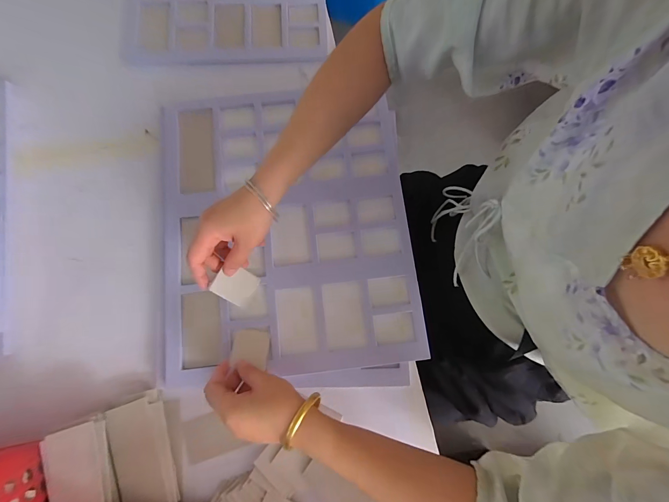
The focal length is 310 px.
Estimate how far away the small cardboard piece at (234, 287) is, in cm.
38.8
